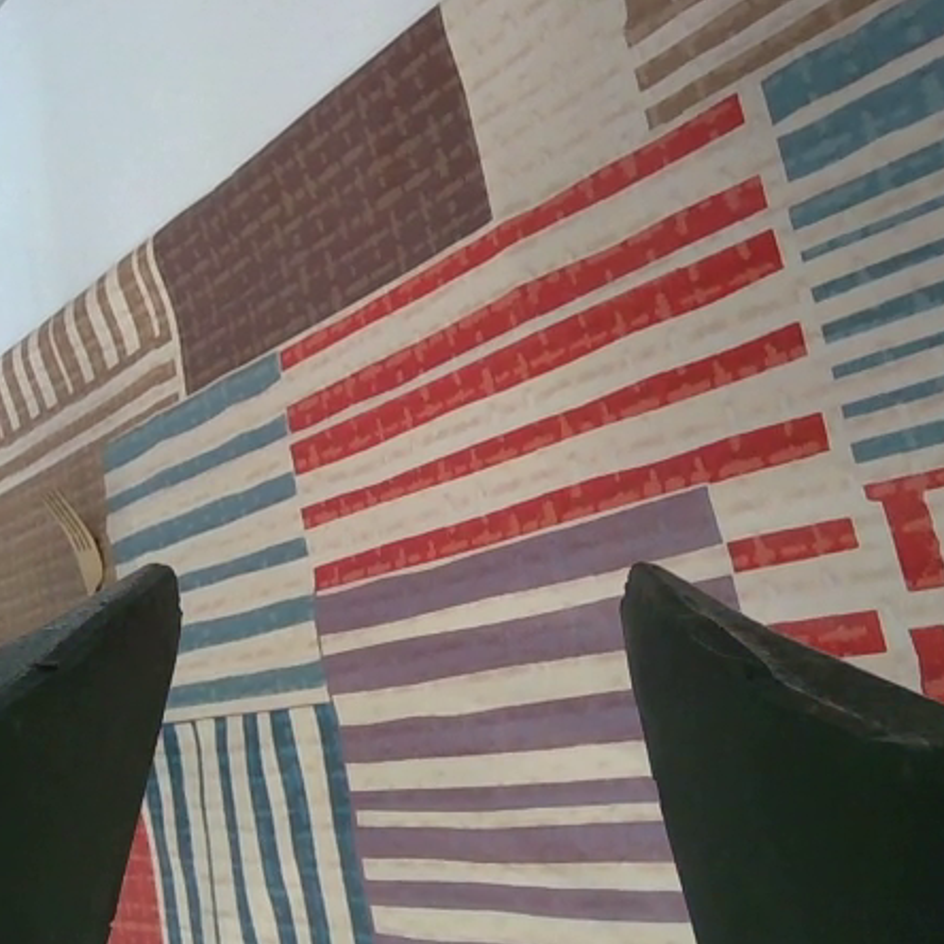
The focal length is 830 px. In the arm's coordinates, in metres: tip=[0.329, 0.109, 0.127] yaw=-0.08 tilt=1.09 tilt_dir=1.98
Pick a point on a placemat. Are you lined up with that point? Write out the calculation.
Placemat: at (683, 273)
Where the gripper would land if it went straight down: (674, 543)
Gap right in the picture ≈ 0.003 m
Gap up in the picture ≈ 0.077 m
Picture right, in the arm's axes = (cos(yaw), sin(yaw)) = (cos(-0.08), sin(-0.08)) = (0.997, -0.080)
Picture up, in the arm's axes = (-sin(yaw), cos(yaw)) = (0.080, 0.997)
Move = gap right · picture right + gap up · picture up = 0.003 · (0.997, -0.080) + 0.077 · (0.080, 0.997) = (0.009, 0.077) m
New position = tip + move = (0.329, 0.109) + (0.009, 0.077) = (0.338, 0.186) m
Distance to move = √(0.009² + 0.077²) = 0.078 m
Lined up (within 0.02 m)? 0.078 ≥ 0.02, so no
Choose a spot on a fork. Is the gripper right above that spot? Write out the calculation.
Fork: at (83, 543)
Where the gripper would land if it went straight down: (674, 543)
Gap right in the picture ≈ -0.336 m
Gap up in the picture ≈ -0.014 m
Picture right, in the arm's axes = (cos(yaw), sin(yaw)) = (cos(-0.08), sin(-0.08)) = (0.997, -0.080)
Picture up, in the arm's axes = (-sin(yaw), cos(yaw)) = (0.080, 0.997)
Move = gap right · picture right + gap up · picture up = -0.336 · (0.997, -0.080) + (-0.014) · (0.080, 0.997) = (-0.336, 0.013) m
New position = tip + move = (0.329, 0.109) + (-0.336, 0.013) = (-0.007, 0.122) m
Distance to move = √((-0.336)² + 0.013²) = 0.336 m
Lined up (within 0.02 m)? 0.336 ≥ 0.02, so no
